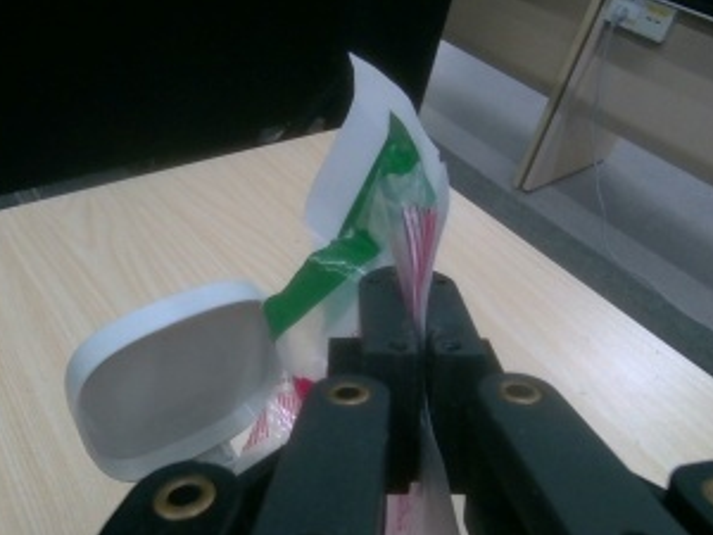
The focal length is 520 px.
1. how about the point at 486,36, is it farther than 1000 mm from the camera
Yep
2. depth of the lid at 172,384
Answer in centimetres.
Around 17.3 cm.
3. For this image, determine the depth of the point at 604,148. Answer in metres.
Maybe 1.937 m.
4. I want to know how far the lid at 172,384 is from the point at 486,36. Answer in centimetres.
roughly 181.3 cm
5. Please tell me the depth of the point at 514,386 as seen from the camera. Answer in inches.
Estimated at 2.8 in.
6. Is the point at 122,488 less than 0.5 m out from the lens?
Yep
